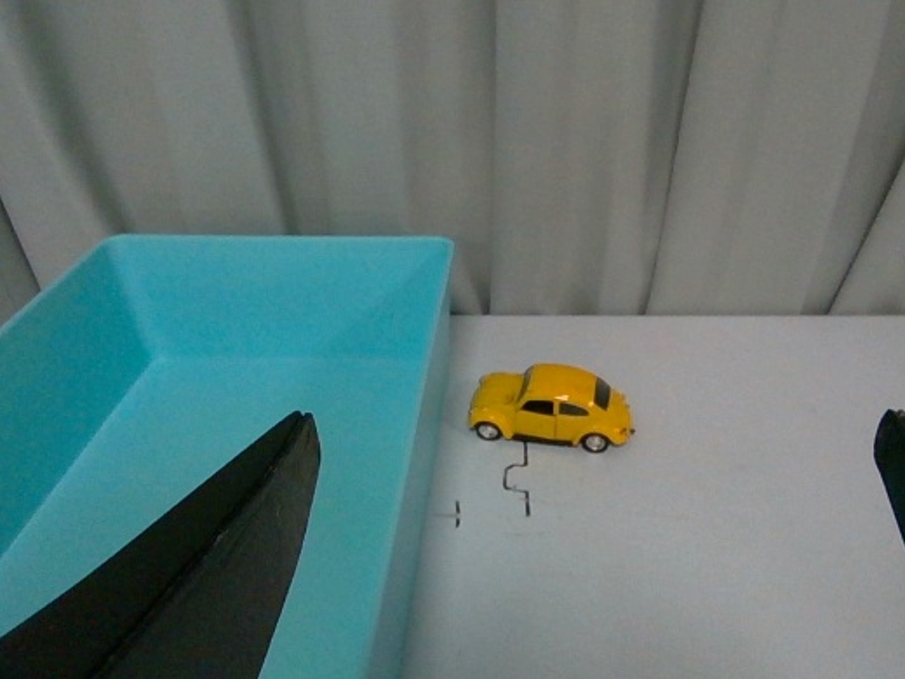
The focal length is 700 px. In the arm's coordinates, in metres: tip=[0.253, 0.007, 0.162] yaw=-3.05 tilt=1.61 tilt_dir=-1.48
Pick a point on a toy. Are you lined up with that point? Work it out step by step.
Toy: at (554, 404)
Where the gripper would land if it went straight down: below the picture
Offset right in the picture ~ 0.014 m
Offset up in the picture ~ 0.264 m
Picture right, in the arm's axes = (cos(yaw), sin(yaw)) = (cos(-3.05), sin(-3.05)) = (-0.996, -0.091)
Picture up, in the arm's axes = (-sin(yaw), cos(yaw)) = (0.091, -0.996)
Move = offset right * picture right + offset up * picture up = 0.014 * (-0.996, -0.091) + 0.264 * (0.091, -0.996) = (0.010, -0.264) m
Goal = tip + move = (0.253, 0.007) + (0.010, -0.264) = (0.263, -0.257) m
Distance to move = sqrt(0.010**2 + (-0.264)**2) = 0.264 m
Lined up (within 0.02 m)? 0.264 >= 0.02, so no
